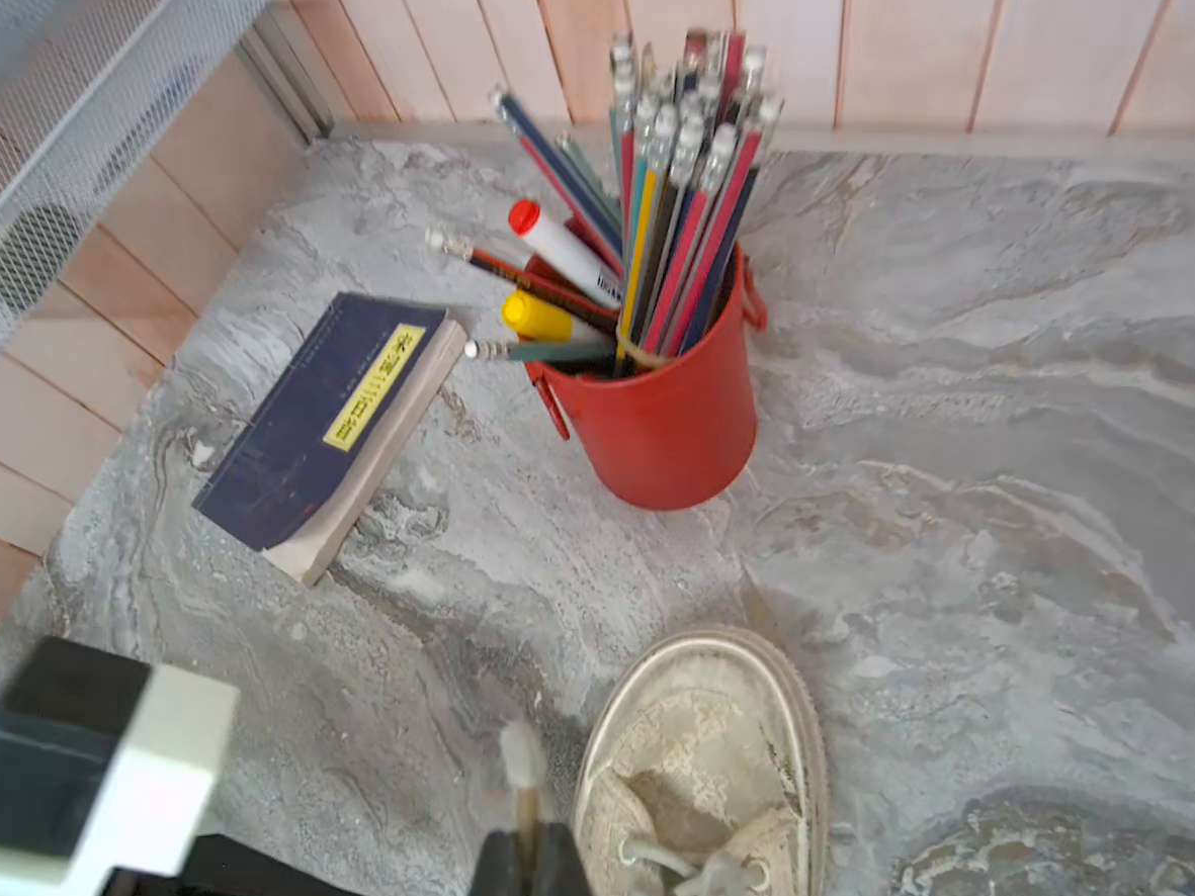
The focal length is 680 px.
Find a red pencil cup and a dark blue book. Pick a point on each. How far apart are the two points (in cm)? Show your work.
Red pencil cup: pixel (668, 429), depth ~ 29.6 cm
Dark blue book: pixel (311, 429), depth ~ 46.5 cm
Offset across the image ~ 21.1 cm
Depth offset = 46.5 - 29.6 = 16.9 cm
Straight-line distance = sqrt(offset across the image**2 + depth offset**2) = sqrt(21.1**2 + 16.9**2) = 27.0 cm
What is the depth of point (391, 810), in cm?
34.6
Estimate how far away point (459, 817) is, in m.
0.33
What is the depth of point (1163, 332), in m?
0.31
